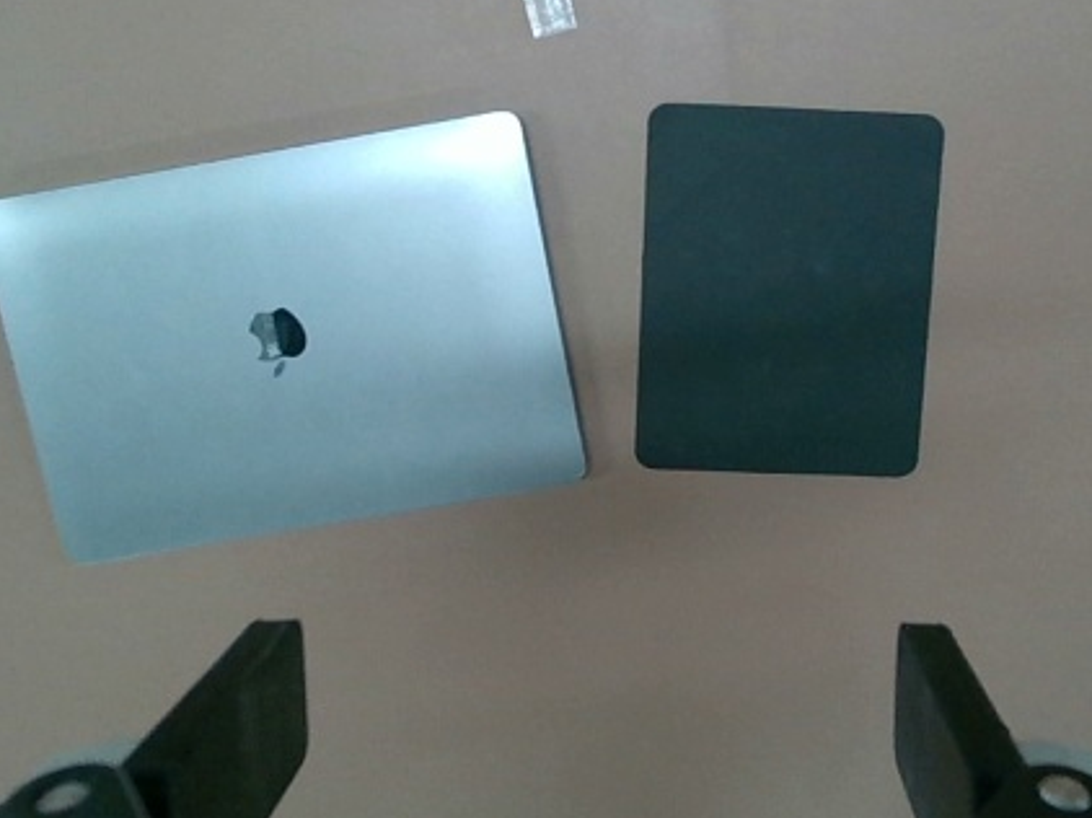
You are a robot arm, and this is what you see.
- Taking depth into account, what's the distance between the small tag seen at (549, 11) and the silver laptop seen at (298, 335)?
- about 22.3 centimetres
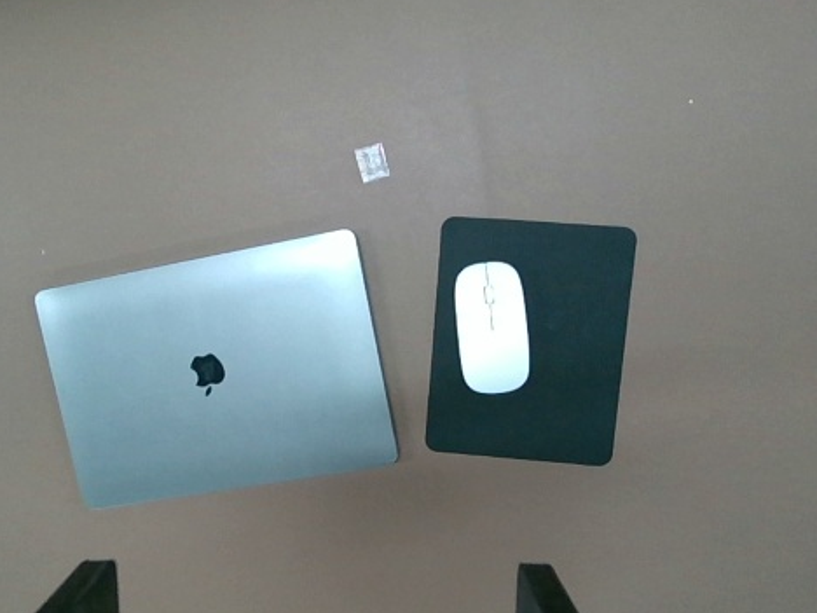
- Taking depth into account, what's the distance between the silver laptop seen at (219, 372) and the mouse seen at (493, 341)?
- about 24.2 centimetres
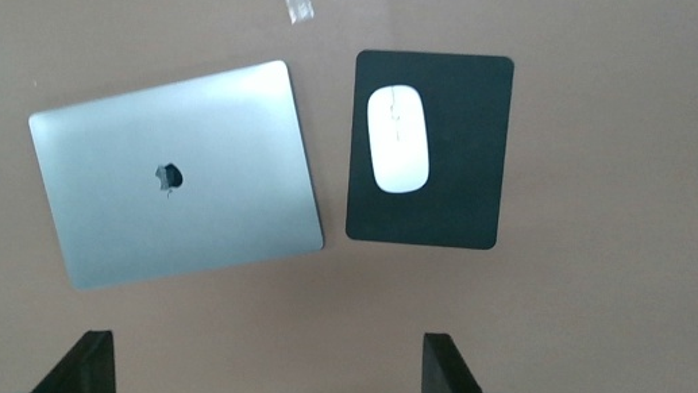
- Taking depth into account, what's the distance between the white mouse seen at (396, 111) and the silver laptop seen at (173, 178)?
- about 25.3 centimetres
